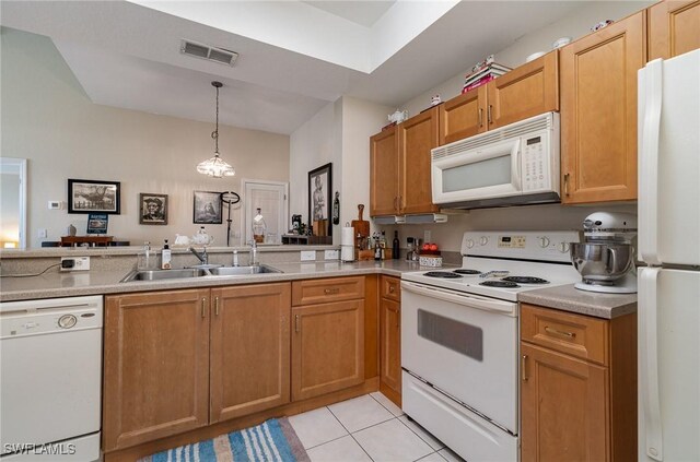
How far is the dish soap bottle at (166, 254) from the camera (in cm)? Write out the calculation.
Edges: (166, 238), (165, 269)
True size ≈ 20.6 cm
Size in the image = √((166 − 165)² + (269 − 238)²) = 31 px
Focal length ≈ 310 px
Distance = focal length × true size ÷ size in the image = 310 × 20.6 ÷ 31 = 206.0 cm
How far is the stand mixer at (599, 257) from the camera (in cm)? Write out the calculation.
Edges: (603, 211), (603, 293)
True size ≈ 34.3 cm
Size in the image = 293 − 211 = 82 px
Distance = focal length × true size ÷ size in the image = 310 × 34.3 ÷ 82 = 129.7 cm
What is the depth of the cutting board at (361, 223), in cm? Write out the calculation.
Edges: (357, 204), (365, 248)
True size ≈ 41.5 cm
Size in the image = √((365 − 357)² + (248 − 204)²) = 45 px
Distance = focal length × true size ÷ size in the image = 310 × 41.5 ÷ 45 = 285.9 cm
